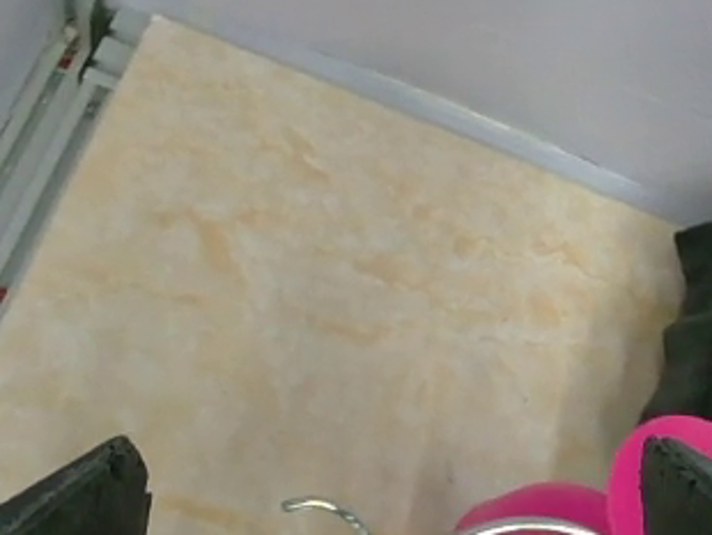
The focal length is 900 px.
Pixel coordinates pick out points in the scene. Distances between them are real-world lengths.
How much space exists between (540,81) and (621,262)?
148mm

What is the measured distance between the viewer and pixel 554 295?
0.643 metres

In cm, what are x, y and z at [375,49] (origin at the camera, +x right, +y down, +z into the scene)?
(1.5, -15.5, 65.9)

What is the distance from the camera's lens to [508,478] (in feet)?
1.875

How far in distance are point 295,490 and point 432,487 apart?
88mm

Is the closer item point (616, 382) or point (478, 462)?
point (478, 462)

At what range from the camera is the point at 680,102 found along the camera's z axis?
0.627 metres

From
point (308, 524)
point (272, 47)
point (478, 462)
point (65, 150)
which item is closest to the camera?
point (308, 524)

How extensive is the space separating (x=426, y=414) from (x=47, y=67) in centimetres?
35.5

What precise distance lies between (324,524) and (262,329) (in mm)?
129

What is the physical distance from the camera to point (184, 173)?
610mm

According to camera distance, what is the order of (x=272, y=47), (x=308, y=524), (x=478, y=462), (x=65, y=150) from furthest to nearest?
(x=272, y=47) > (x=65, y=150) > (x=478, y=462) > (x=308, y=524)

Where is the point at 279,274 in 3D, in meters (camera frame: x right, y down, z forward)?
(-0.050, 0.005, 0.594)

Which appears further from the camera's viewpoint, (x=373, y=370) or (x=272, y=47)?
(x=272, y=47)

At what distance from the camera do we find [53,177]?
1.965 ft

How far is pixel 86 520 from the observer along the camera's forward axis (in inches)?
4.69

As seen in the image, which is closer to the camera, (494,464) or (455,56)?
(494,464)

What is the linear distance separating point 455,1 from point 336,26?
93 millimetres

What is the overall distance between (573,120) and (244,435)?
0.335m

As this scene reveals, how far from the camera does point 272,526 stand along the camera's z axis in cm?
52.1

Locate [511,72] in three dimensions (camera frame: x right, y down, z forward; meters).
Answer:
(0.110, -0.137, 0.645)

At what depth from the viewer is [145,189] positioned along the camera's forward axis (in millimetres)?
597

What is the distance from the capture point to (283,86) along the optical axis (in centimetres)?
66.3
